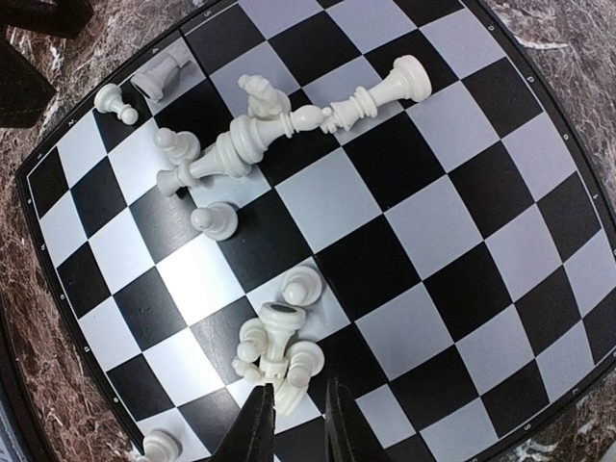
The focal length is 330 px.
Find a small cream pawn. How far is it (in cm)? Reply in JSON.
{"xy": [302, 284], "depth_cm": 12.4}
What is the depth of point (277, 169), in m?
0.13
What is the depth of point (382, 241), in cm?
12.7
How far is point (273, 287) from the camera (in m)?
0.13
